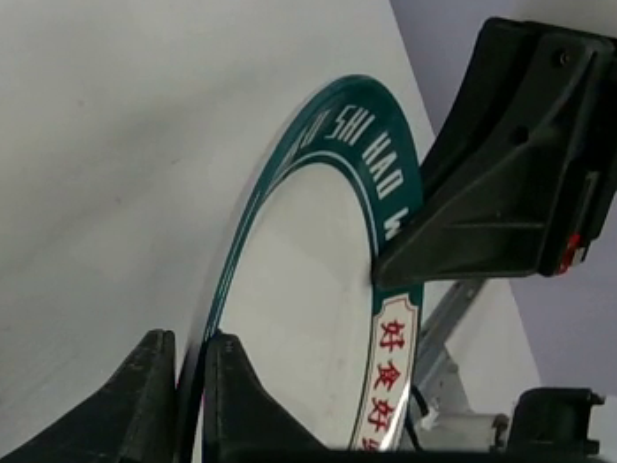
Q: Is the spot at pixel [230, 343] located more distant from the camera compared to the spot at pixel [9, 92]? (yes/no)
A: no
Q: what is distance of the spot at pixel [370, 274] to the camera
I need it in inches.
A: The depth at the spot at pixel [370, 274] is 11.2 in.
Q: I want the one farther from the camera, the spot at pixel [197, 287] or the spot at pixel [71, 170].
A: Of the spot at pixel [197, 287] and the spot at pixel [71, 170], the camera is farther from the spot at pixel [197, 287].
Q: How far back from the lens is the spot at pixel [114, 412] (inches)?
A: From the lens, the spot at pixel [114, 412] is about 3.7 in away.
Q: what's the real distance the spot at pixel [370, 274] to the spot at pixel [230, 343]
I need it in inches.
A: The actual distance between the spot at pixel [370, 274] and the spot at pixel [230, 343] is close to 6.1 in.
